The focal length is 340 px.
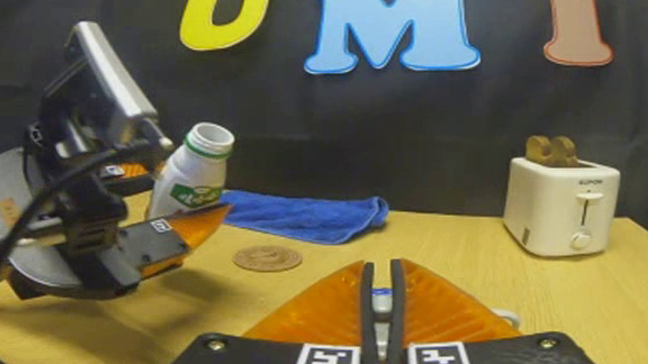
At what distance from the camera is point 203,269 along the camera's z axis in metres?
0.436

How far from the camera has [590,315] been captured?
0.837 feet

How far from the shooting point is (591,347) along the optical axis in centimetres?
19.8

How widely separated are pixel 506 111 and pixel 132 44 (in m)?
0.996

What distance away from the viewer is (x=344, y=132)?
2.277 feet

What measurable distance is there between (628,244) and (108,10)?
4.795 feet

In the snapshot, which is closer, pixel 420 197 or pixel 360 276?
pixel 360 276

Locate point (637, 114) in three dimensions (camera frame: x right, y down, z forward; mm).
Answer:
(655, -142, 458)

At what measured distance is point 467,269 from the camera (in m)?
0.436

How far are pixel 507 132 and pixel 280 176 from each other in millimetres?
496

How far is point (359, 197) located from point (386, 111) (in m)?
0.209

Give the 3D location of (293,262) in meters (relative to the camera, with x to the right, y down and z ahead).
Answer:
(-0.046, 0.131, 0.478)

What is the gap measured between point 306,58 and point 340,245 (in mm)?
438

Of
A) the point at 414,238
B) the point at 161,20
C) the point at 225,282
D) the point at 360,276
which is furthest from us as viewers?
the point at 161,20

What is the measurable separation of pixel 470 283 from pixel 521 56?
49.3 cm

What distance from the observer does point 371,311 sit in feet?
0.342

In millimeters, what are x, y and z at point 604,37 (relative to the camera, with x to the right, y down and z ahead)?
(583, -330, 452)

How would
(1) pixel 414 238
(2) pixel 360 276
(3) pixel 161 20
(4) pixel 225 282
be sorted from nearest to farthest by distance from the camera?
(2) pixel 360 276 < (4) pixel 225 282 < (1) pixel 414 238 < (3) pixel 161 20

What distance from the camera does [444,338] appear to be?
83 mm

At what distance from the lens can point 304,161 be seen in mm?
738

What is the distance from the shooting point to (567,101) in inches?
20.65

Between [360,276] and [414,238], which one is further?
[414,238]

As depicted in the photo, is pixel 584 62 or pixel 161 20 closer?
pixel 584 62
